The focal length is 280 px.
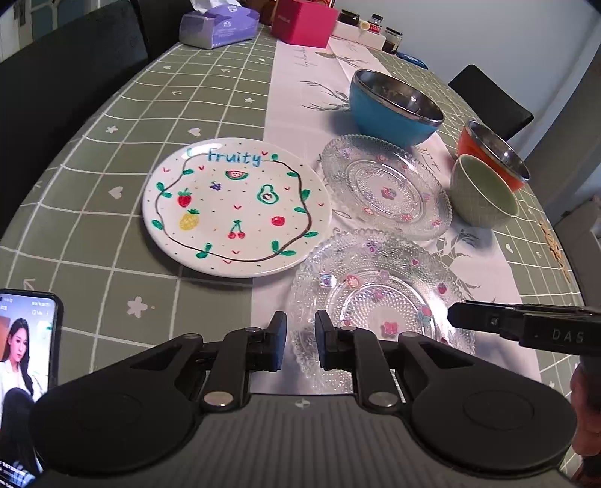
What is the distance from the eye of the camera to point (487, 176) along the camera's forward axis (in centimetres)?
29.7

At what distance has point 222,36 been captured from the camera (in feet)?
1.368

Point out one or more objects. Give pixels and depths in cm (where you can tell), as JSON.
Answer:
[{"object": "orange bowl", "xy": [492, 149]}, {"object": "green bowl", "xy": [480, 195], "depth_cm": 24.3}, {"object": "tissue box", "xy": [218, 26], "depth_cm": 38.7}, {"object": "pink box", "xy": [300, 20], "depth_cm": 48.9}, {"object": "clear glass plate", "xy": [379, 296]}, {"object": "lit phone", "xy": [26, 356]}]

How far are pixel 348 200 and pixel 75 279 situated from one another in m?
0.236

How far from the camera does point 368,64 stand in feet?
1.932

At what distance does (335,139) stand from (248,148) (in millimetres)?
107

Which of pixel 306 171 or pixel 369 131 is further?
pixel 369 131

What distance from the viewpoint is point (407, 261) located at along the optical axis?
22.1cm

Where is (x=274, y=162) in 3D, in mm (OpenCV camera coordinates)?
(-25, -81, 248)

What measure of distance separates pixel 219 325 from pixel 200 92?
0.304m

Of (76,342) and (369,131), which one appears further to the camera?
(369,131)

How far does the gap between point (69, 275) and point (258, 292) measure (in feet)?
0.459

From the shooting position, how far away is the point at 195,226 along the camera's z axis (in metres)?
0.191

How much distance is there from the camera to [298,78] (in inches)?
15.86

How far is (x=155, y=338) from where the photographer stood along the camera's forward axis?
5.74 inches

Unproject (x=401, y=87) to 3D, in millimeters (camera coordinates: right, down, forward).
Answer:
(143, -235, 333)

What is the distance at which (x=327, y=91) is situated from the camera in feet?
1.297

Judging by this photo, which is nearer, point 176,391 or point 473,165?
point 176,391
